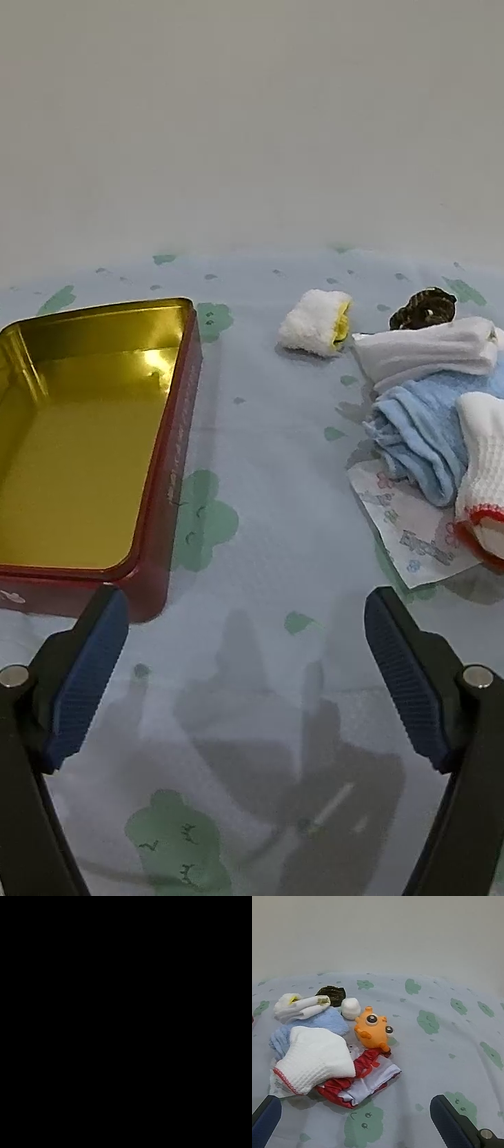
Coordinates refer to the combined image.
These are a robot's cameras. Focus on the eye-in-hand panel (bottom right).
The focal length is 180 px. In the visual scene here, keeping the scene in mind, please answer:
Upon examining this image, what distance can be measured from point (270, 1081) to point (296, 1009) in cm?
11.2

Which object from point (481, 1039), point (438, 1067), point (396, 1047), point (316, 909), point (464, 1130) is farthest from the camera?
point (316, 909)

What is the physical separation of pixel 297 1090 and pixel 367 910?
45.3cm

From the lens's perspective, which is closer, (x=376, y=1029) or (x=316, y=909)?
(x=376, y=1029)

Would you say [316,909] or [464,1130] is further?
[316,909]

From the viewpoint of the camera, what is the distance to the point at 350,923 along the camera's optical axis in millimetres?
431

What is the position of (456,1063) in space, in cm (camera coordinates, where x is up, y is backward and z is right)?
(-6.4, -26.5, 12.9)

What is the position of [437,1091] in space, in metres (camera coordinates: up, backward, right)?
(-0.093, -0.223, 0.084)

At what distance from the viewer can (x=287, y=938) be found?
0.439 m

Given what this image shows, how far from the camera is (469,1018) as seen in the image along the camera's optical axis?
375 millimetres

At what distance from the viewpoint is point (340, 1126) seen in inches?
6.91

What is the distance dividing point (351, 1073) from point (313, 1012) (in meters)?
0.104

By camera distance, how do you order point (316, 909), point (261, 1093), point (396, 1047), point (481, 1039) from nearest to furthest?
point (261, 1093) < point (396, 1047) < point (481, 1039) < point (316, 909)

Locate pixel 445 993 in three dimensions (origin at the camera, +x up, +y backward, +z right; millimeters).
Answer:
(81, -457, 184)

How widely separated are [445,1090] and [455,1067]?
5.0 cm

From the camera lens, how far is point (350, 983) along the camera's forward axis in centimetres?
46.6

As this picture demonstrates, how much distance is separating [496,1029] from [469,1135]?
0.373 m

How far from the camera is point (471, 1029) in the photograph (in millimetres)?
343

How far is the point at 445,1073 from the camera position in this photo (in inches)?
9.81

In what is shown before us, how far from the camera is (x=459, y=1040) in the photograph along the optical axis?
12.25 inches

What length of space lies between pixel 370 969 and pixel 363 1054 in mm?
338

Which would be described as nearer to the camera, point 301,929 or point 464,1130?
point 464,1130

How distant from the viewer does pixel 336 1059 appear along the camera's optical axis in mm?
190
